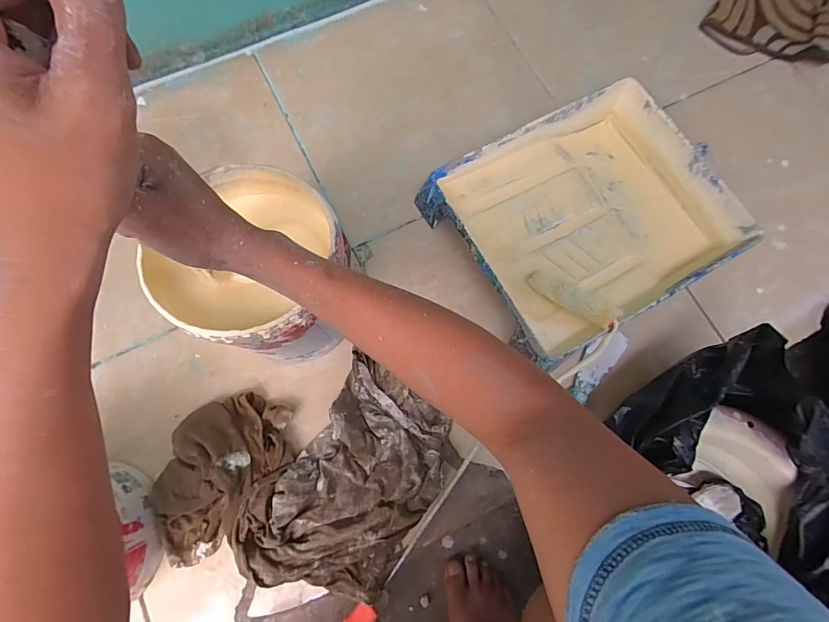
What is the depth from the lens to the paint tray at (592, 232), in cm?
54.2
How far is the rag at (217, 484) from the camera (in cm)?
46.1
